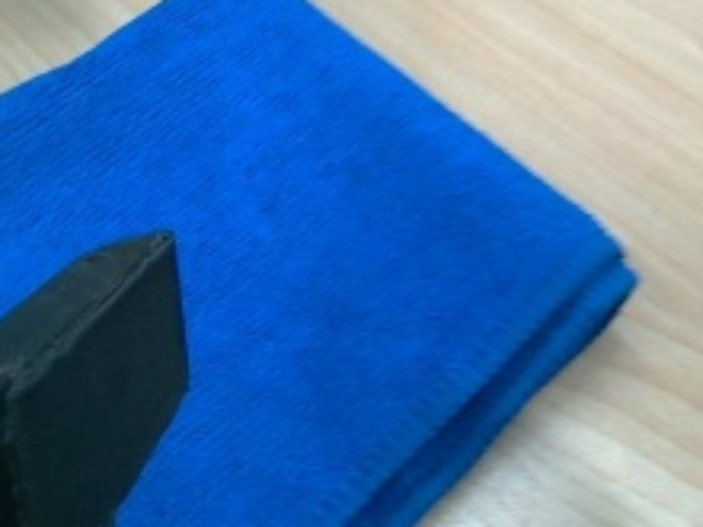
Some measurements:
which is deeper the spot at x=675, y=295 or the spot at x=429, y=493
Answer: the spot at x=675, y=295
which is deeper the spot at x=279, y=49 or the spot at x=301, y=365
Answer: the spot at x=279, y=49
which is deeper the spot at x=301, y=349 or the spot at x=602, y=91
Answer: the spot at x=602, y=91
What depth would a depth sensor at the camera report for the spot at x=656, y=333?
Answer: 162 mm
